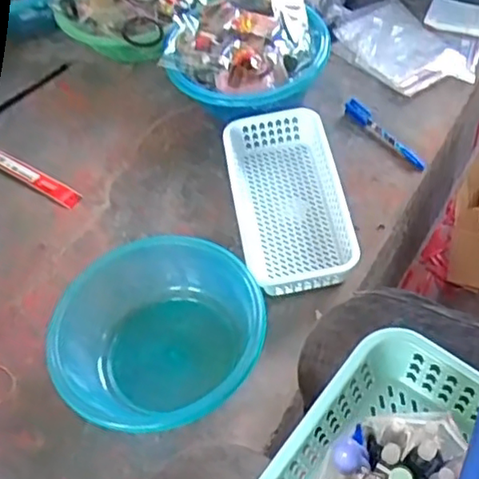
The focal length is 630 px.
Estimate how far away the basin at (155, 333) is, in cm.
68.6
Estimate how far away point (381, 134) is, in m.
0.847
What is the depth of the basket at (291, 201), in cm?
79.4
